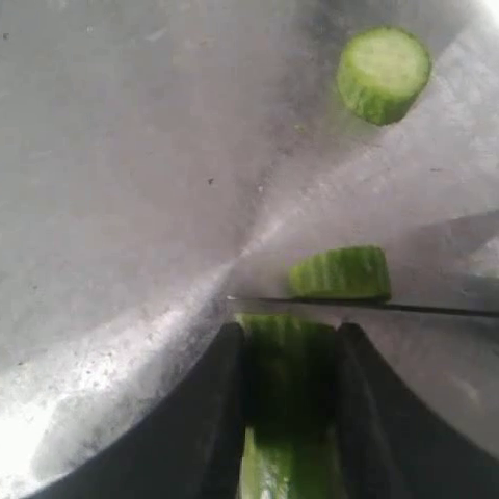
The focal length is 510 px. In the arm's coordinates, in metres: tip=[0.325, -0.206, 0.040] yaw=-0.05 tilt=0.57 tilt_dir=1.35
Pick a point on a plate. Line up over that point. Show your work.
Plate: at (88, 208)
Where the gripper would land: (290, 362)
Error right in the image ≈ -0.053 m
Error up in the image ≈ 0.039 m
Image right, in the arm's axes = (cos(yaw), sin(yaw)) = (cos(-0.05), sin(-0.05)) = (0.999, -0.050)
Image up, in the arm's axes = (-sin(yaw), cos(yaw)) = (0.050, 0.999)
Move = error right · image right + error up · image up = -0.053 · (0.999, -0.050) + 0.039 · (0.050, 0.999) = (-0.051, 0.042) m
Target = tip + move = (0.325, -0.206) + (-0.051, 0.042) = (0.274, -0.164) m
Distance to move = √((-0.051)² + 0.042²) = 0.066 m
Lined up already (within 0.02 m)? 0.066 ≥ 0.02, so no
